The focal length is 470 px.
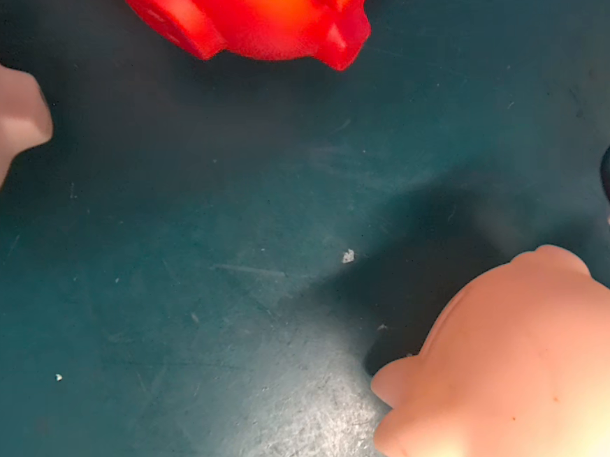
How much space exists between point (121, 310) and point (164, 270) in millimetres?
23

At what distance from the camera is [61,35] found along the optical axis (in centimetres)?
20.9

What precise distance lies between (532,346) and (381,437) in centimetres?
6.2

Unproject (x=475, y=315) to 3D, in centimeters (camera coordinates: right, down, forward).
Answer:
(6.3, 3.0, 16.3)

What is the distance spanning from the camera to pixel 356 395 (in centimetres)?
23.6

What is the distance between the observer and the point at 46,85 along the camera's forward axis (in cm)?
21.1

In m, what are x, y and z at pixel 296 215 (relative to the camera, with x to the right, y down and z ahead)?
(-0.002, -0.006, 0.225)

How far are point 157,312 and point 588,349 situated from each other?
17.6cm

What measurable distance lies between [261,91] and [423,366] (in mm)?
132

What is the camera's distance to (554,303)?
5.91 inches

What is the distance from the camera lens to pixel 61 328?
22.1 cm

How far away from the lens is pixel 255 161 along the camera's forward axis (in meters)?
0.221

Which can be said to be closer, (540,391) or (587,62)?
(540,391)

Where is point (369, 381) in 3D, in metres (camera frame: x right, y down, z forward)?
(0.034, 0.072, 0.236)

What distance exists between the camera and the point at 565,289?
0.153 metres

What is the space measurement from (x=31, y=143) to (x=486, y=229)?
0.196 meters

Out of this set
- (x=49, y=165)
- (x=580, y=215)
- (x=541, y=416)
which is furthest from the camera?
(x=580, y=215)

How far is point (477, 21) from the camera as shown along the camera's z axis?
223mm

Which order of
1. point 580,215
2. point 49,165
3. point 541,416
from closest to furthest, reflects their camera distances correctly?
point 541,416 → point 49,165 → point 580,215

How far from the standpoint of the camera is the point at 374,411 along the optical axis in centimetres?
23.8

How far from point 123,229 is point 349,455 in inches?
5.77

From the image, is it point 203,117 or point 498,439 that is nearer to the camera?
point 498,439

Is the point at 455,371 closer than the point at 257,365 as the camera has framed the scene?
Yes
